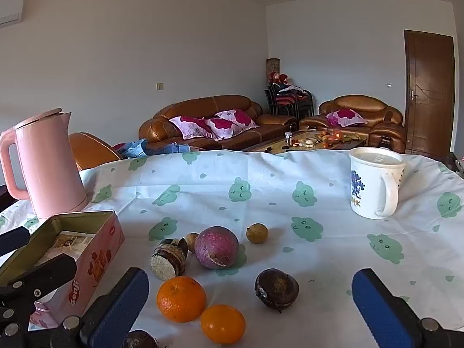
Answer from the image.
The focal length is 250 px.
> Grasp planning: width of the purple round fruit at x=216, y=244?
4.9 centimetres.
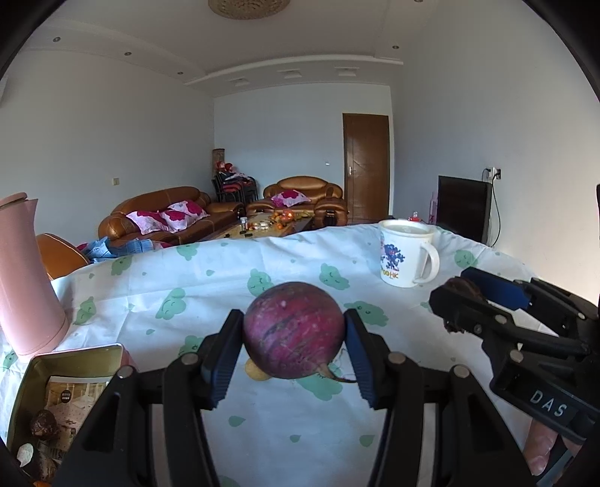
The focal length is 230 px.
> Grasp planning: width of the round purple-red fruit at x=294, y=330?
4.7 centimetres.
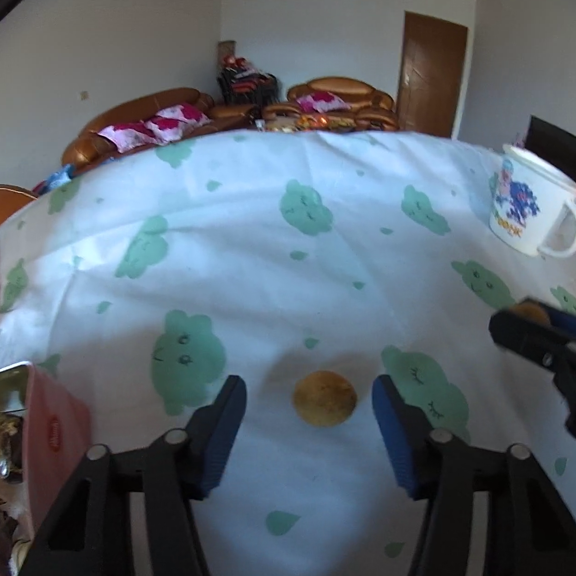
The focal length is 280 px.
> Grasp planning: width of the small round brown fruit at x=325, y=399?
2.6 centimetres.
